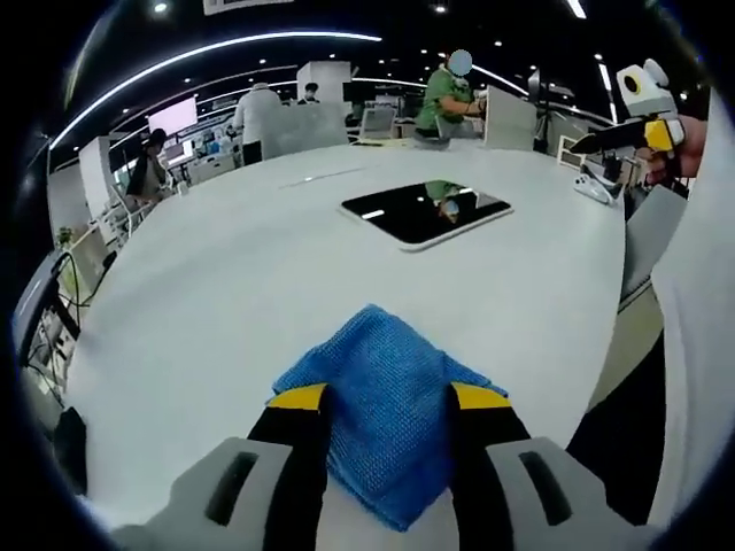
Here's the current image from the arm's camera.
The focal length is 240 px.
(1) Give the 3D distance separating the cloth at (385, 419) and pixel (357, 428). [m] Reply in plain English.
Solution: It's about 0.014 meters.
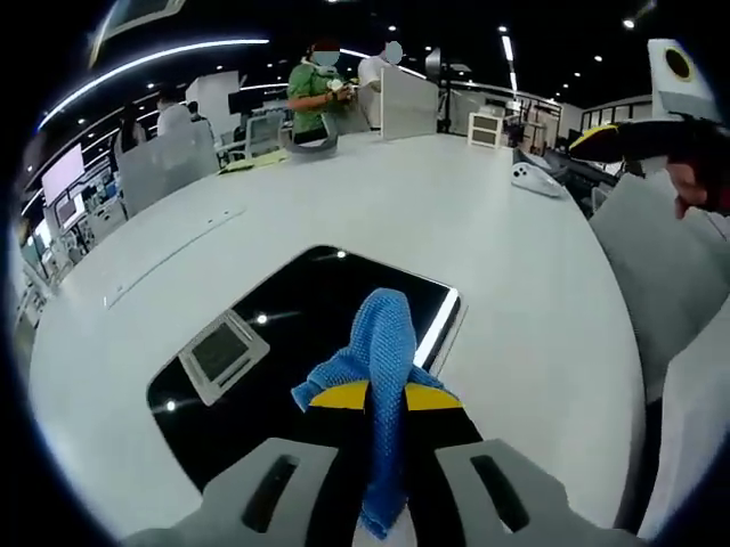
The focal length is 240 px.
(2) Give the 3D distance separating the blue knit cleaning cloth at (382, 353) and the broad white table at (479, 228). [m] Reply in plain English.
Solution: It's about 0.242 meters.
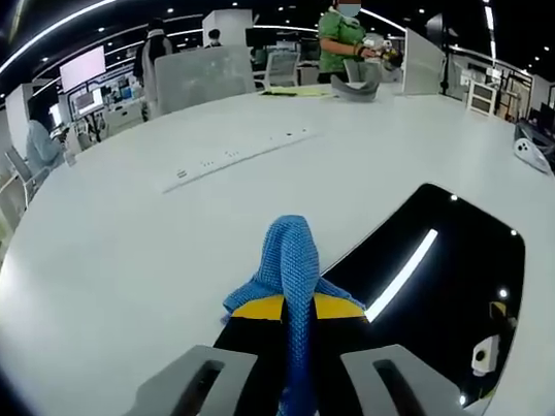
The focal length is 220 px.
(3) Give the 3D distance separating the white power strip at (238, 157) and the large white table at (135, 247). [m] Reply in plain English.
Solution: It's about 0.195 meters.
